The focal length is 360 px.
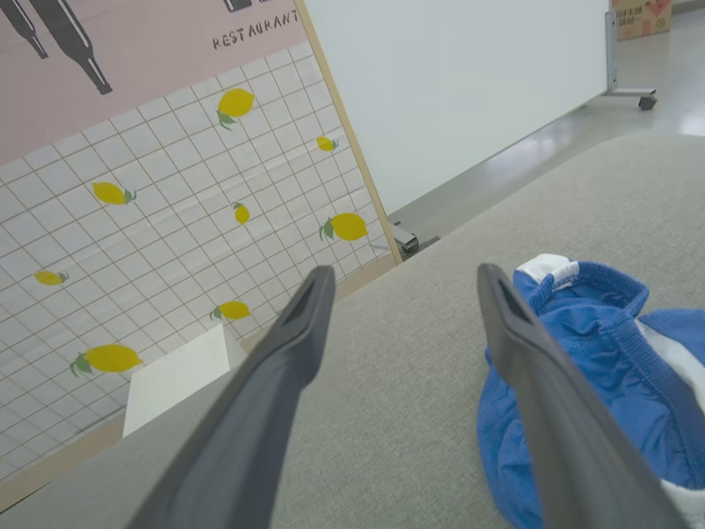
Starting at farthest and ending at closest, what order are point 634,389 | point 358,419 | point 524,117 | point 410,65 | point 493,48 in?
point 524,117 → point 493,48 → point 410,65 → point 358,419 → point 634,389

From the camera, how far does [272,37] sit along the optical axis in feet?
2.291

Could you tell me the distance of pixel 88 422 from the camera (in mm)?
867

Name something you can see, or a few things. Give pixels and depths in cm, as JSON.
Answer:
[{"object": "garment", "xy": [584, 344], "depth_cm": 21.0}]

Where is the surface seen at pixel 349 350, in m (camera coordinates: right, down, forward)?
(-0.003, 0.082, 0.349)

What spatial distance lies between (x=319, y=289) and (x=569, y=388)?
0.063 meters

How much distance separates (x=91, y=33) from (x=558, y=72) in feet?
4.561

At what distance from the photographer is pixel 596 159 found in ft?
1.523

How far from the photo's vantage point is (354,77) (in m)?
0.955

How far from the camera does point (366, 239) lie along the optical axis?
0.958 meters

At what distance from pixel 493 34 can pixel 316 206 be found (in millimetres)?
820

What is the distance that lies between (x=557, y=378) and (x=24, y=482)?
1.220m

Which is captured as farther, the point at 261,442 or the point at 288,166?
the point at 288,166

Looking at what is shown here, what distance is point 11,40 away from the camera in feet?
1.847

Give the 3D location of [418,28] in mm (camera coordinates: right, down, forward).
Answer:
(184, -672, 965)

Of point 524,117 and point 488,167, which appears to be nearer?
point 524,117

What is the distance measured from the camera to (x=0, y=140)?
1.996 feet

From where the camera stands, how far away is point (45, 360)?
77.4cm
